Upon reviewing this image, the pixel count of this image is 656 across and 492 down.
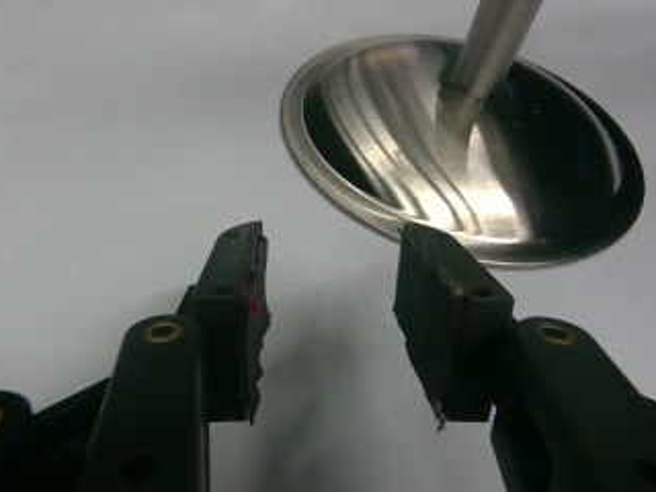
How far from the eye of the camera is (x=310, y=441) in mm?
108

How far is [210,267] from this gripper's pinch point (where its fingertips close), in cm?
3.9

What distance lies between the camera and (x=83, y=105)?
17.3cm

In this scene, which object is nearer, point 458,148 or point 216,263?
point 216,263

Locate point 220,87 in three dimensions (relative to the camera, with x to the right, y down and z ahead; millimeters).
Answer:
(-48, -70, 192)

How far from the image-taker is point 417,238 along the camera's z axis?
0.300 feet

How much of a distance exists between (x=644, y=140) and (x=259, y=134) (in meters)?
0.169

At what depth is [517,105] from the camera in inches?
7.22

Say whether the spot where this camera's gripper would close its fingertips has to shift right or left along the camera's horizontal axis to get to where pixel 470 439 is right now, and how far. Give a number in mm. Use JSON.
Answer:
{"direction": "right", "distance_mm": 35}

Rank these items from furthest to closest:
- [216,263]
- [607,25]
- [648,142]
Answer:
[607,25] → [648,142] → [216,263]

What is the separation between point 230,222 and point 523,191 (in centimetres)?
10.4

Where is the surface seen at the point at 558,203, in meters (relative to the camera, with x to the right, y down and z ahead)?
(0.081, -0.015, 0.164)

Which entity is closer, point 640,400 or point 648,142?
point 640,400

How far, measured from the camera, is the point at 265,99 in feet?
0.626

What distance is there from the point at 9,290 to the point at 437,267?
11.8 cm

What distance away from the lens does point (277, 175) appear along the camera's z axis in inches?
6.41

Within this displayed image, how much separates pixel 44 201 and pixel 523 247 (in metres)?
0.160

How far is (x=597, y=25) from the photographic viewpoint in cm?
27.8

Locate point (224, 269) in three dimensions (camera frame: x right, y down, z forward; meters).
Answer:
(-0.019, 0.004, 0.078)

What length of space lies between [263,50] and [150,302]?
14.6cm

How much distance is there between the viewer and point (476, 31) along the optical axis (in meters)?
0.156

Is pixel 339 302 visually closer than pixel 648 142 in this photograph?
Yes

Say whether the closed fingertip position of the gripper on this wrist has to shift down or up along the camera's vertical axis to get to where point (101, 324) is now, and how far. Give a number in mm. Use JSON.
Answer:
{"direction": "down", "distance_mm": 20}

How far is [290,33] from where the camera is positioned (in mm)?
228

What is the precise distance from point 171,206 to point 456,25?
19.9 cm

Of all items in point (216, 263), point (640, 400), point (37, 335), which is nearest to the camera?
point (640, 400)

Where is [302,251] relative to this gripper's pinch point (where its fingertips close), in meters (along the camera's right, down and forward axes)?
(-0.009, 0.000, 0.031)
